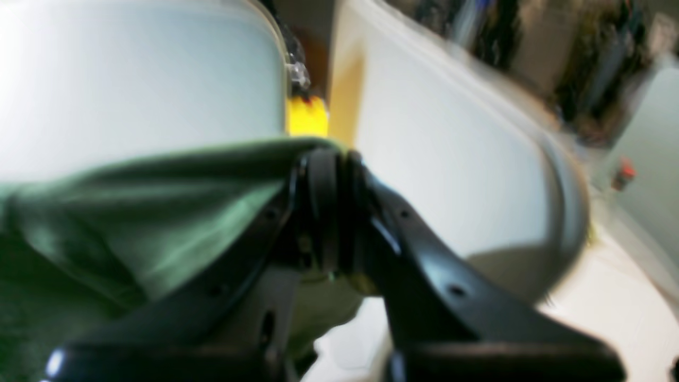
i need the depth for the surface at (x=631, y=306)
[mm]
685
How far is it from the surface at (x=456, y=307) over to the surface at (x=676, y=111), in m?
1.491
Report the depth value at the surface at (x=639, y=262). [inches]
32.4
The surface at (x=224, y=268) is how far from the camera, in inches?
2.5
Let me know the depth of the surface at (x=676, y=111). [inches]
38.4
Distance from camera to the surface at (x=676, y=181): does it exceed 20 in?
yep
